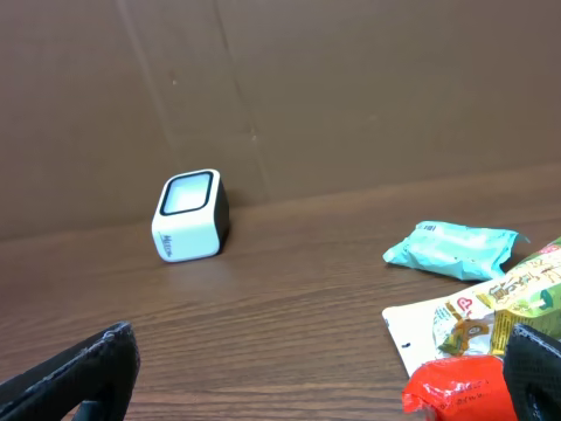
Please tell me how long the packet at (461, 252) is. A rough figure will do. Roughly 113 millimetres at its longest.
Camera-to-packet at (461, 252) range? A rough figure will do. Approximately 387 millimetres.
